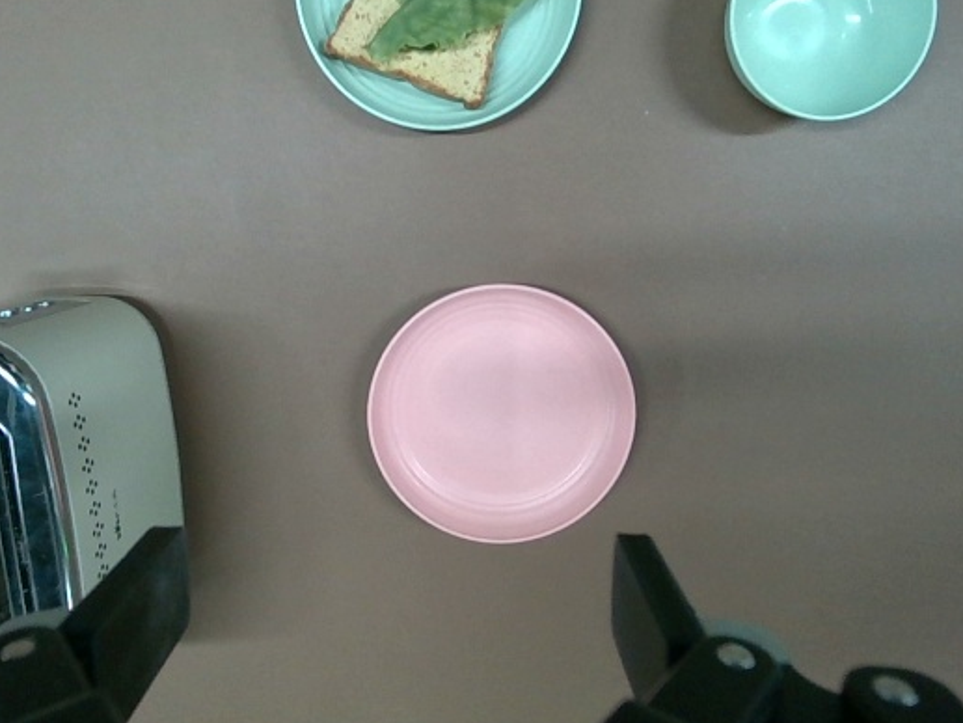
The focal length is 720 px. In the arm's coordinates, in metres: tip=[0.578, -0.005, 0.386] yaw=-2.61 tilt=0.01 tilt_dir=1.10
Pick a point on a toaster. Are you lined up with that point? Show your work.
Toaster: pixel (4, 470)
Going straight down, the gripper lands at: (440, 334)
Error right in the picture ≈ -0.231 m
Error up in the picture ≈ -0.044 m
Picture right, in the arm's axes = (cos(yaw), sin(yaw)) = (cos(-2.61), sin(-2.61)) = (-0.862, -0.507)
Picture up, in the arm's axes = (-sin(yaw), cos(yaw)) = (0.507, -0.862)
Move = error right · picture right + error up · picture up = -0.231 · (-0.862, -0.507) + (-0.044) · (0.507, -0.862) = (0.177, 0.155) m
Target = tip + move = (0.578, -0.005) + (0.177, 0.155) = (0.755, 0.150) m
Distance to move = √(0.177² + 0.155²) = 0.235 m
Lined up (within 0.02 m)? 0.235 ≥ 0.02, so no
